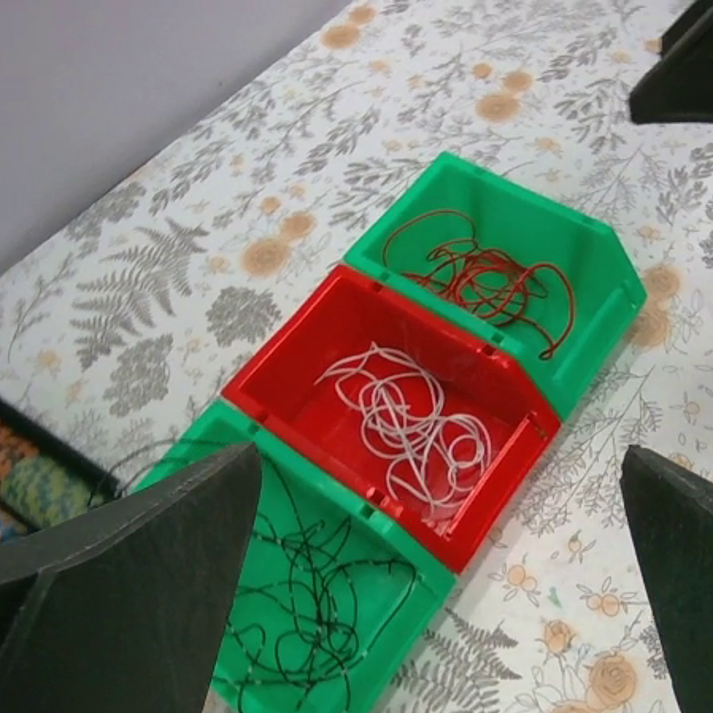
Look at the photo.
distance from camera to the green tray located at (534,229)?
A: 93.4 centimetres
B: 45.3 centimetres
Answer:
B
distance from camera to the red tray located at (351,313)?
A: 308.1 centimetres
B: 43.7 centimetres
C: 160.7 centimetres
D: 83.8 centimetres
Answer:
B
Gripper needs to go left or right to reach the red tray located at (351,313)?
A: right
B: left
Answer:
B
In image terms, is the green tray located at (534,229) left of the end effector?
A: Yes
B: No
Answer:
B
